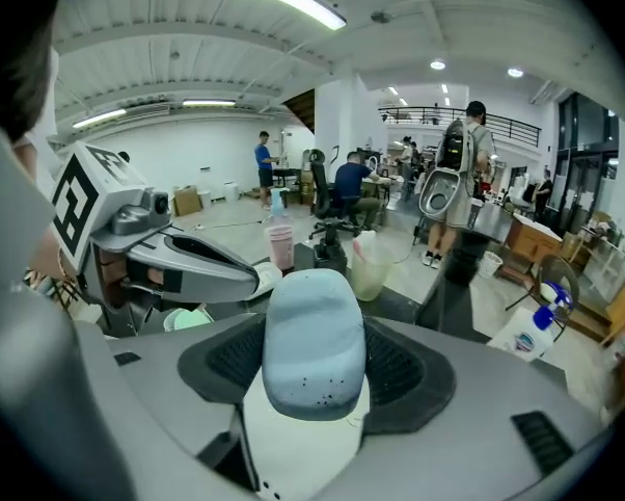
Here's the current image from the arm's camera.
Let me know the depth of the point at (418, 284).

1.34 metres

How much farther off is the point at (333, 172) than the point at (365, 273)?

2.82 metres

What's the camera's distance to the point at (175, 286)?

0.09 metres

